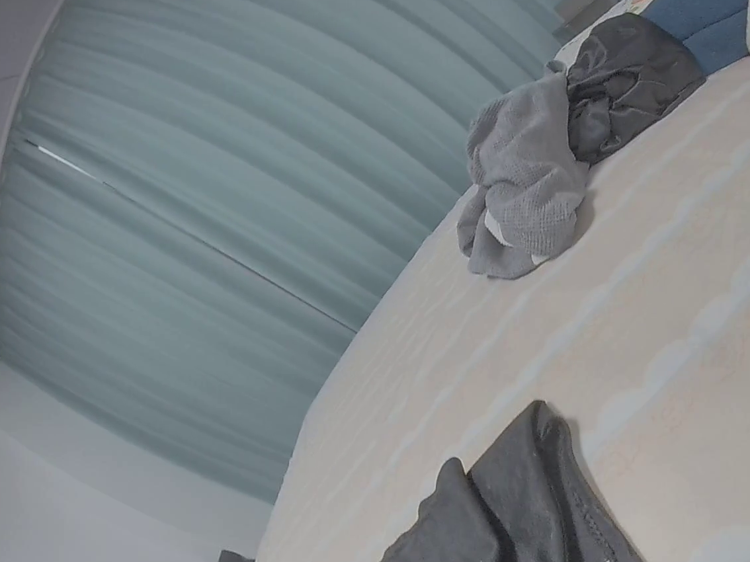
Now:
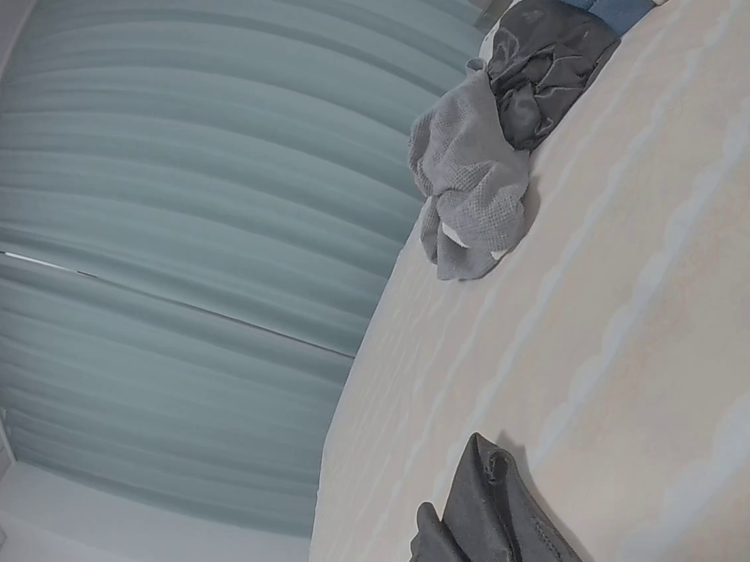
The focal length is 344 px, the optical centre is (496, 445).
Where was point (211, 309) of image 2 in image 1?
[225, 251]
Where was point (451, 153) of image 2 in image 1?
[515, 144]
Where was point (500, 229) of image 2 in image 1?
[548, 233]
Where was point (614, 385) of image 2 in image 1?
[653, 424]
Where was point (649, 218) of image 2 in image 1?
[717, 259]
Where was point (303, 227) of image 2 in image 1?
[336, 190]
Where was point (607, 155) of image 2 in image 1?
[677, 185]
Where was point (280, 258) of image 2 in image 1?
[305, 216]
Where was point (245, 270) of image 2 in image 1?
[267, 220]
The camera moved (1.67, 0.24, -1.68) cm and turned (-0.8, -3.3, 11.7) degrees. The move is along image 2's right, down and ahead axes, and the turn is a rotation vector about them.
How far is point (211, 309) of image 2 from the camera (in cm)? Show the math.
Match in image 1: (225, 251)
Lens distortion: too large to triangulate
Estimated depth ~ 119.4 cm
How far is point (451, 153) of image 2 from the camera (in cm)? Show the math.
Match in image 1: (515, 144)
Lens distortion: too large to triangulate
Estimated depth ~ 24.4 cm
